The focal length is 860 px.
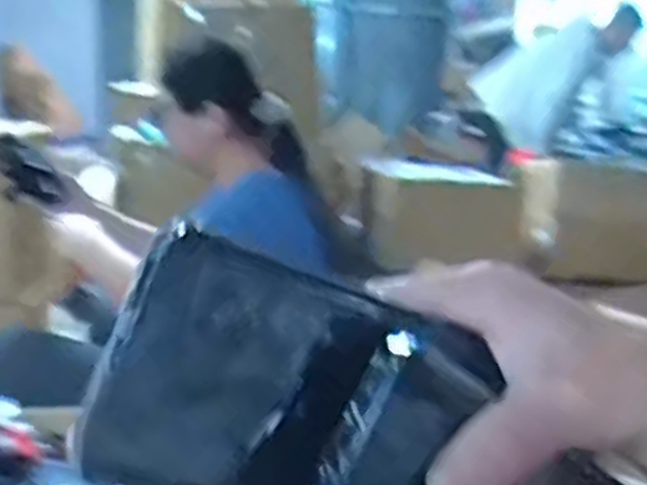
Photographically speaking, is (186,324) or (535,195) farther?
(535,195)

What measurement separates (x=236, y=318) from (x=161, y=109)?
132.2 centimetres

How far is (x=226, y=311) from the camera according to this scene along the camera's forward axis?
28.9 centimetres

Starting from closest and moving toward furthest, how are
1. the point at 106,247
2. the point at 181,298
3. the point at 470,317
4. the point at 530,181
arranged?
the point at 181,298 < the point at 470,317 < the point at 106,247 < the point at 530,181

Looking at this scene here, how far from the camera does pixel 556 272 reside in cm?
285.2

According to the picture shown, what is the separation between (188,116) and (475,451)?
1.309 m

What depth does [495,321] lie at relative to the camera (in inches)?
13.50

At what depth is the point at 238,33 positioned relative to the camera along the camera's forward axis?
2306 millimetres

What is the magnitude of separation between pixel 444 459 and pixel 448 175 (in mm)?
2264

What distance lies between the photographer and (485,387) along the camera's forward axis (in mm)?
315

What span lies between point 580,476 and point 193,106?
4.202 feet

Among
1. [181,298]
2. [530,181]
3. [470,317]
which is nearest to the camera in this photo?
[181,298]

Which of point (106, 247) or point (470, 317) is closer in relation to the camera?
point (470, 317)

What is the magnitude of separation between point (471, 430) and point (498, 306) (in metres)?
0.063

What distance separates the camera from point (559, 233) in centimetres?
264.6

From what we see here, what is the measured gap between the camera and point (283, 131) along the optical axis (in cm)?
154.3

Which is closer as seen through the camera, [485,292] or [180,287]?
[180,287]

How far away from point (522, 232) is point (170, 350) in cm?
248.4

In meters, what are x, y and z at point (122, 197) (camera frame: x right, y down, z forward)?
(-0.510, -0.112, 2.218)

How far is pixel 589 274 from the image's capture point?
9.299 feet

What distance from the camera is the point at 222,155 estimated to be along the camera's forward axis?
156.8 cm

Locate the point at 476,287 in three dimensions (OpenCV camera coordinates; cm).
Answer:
(6.2, 1.8, 34.4)

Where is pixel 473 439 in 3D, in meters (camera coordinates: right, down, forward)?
(0.053, 0.069, 0.296)
